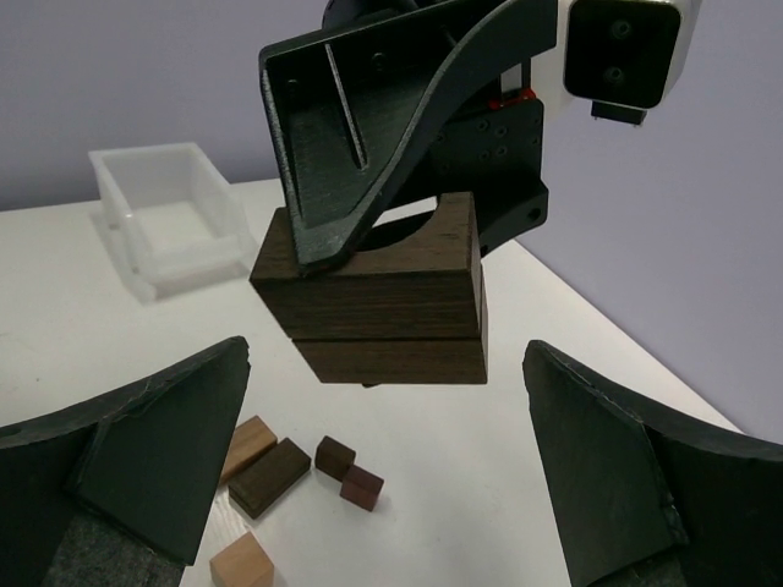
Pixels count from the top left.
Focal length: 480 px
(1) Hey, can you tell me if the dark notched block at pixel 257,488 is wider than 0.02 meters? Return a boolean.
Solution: True
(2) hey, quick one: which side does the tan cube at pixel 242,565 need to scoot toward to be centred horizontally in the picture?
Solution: Right
